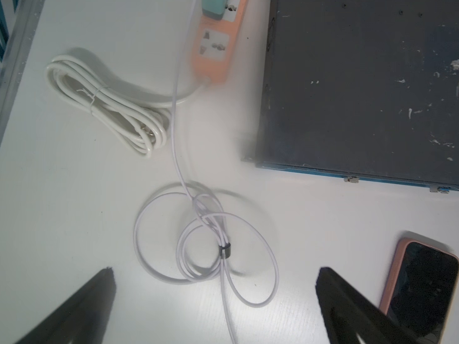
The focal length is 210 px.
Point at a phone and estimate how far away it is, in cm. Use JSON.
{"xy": [424, 270], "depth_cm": 26.8}
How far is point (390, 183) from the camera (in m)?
0.281
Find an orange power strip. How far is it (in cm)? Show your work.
Position in the image: (218, 32)
Edge pixels: (201, 18), (239, 29)
Span in pixels = √((239 - 201)² + (29 - 18)²) = 40 px
Actual span ≈ 4.9 cm
Depth = focal length · actual span / span in pixels = 210 · 4.9 / 40 = 25.7 cm
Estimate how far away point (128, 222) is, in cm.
27.8
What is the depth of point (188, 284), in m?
0.274
